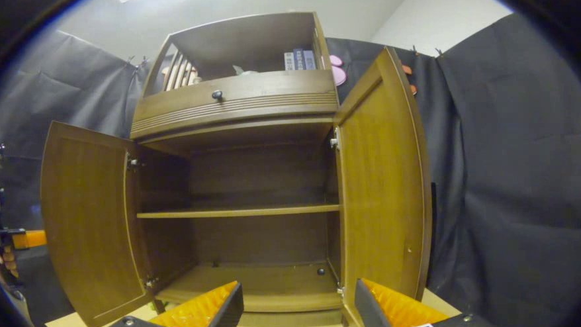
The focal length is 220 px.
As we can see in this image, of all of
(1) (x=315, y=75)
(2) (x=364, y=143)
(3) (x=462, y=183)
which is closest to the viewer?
(2) (x=364, y=143)

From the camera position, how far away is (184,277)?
0.56 meters

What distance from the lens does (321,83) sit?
0.44 m

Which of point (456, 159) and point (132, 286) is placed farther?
point (456, 159)

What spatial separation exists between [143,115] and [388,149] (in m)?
0.56

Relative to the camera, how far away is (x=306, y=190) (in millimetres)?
731

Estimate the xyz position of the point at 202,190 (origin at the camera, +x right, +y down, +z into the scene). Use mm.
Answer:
(-331, 107, 741)

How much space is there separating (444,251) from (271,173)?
33.57 inches

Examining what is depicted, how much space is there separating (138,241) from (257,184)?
1.478 ft

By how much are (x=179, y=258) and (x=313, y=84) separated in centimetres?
71.9

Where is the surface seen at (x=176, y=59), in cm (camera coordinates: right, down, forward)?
(-46.0, -50.6, 68.4)

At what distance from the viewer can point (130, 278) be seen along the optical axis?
1.099ft

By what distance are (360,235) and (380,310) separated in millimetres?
247

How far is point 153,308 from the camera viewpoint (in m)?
0.40

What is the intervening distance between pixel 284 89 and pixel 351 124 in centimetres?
18.1

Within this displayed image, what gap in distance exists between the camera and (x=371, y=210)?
28.1cm

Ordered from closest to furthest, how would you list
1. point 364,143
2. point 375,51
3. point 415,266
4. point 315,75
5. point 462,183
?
point 415,266 < point 364,143 < point 315,75 < point 462,183 < point 375,51

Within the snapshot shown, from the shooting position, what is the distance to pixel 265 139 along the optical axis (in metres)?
0.58

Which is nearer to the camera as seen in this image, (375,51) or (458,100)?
(458,100)

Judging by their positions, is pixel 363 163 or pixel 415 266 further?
pixel 363 163

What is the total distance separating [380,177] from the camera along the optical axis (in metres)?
0.26

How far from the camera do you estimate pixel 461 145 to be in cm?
76.2

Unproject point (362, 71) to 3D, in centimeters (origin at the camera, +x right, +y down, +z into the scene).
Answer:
(33.6, -51.6, 90.0)
